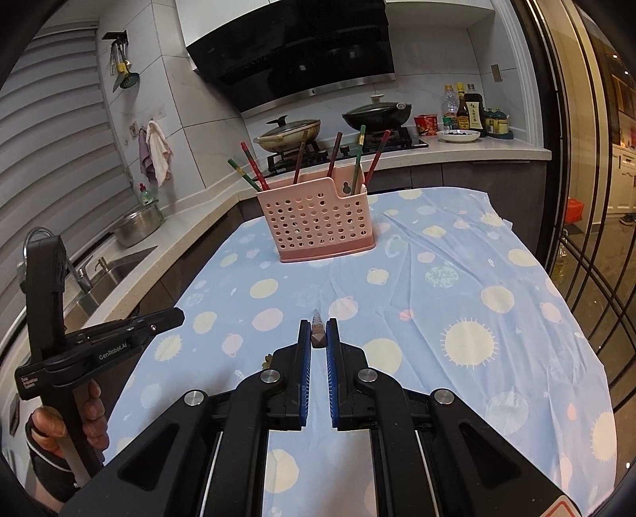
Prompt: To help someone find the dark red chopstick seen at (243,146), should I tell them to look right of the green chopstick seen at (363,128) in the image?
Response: No.

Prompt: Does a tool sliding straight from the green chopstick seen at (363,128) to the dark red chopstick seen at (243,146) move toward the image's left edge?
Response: Yes.

